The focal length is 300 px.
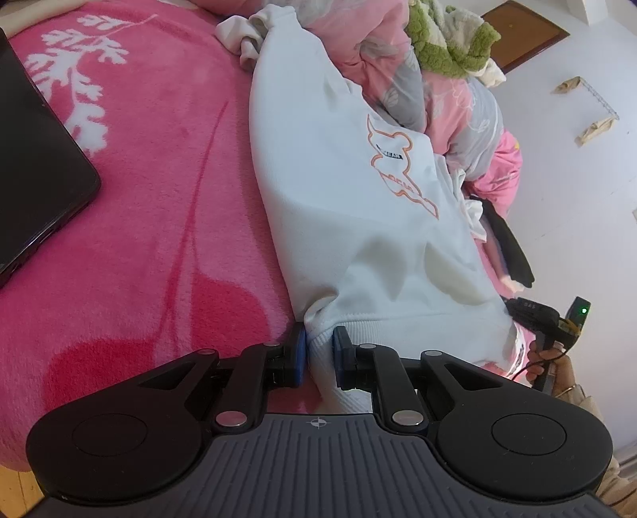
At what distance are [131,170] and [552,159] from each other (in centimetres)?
204.1

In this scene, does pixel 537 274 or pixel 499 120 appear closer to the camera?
pixel 499 120

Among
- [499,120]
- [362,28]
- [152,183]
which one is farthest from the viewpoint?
[499,120]

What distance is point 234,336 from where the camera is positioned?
12.6 cm

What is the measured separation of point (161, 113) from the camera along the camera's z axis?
14.5 cm

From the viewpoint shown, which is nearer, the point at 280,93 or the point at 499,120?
the point at 280,93

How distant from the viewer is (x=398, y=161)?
0.419 meters

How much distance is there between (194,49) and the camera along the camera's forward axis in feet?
0.631

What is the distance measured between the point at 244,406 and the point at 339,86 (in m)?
0.394

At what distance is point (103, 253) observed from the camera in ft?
0.317

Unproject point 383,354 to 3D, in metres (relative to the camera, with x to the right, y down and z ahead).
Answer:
(0.023, 0.031, 0.098)

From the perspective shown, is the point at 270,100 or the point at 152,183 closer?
the point at 152,183

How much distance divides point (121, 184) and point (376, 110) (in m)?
0.549

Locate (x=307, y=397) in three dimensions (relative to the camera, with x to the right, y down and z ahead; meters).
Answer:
(-0.006, 0.065, 0.134)

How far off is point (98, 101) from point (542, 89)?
2.375 metres

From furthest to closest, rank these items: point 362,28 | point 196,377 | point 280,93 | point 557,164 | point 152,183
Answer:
1. point 557,164
2. point 362,28
3. point 280,93
4. point 152,183
5. point 196,377

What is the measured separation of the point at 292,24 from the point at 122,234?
30.9 centimetres

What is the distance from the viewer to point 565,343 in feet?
1.082

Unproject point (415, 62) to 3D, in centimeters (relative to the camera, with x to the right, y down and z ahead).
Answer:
(19.1, -39.5, 46.8)

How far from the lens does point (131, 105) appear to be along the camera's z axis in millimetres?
130

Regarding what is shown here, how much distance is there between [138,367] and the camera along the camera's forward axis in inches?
3.56

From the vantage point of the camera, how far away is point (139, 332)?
0.096 metres

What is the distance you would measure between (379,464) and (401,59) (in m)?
0.608
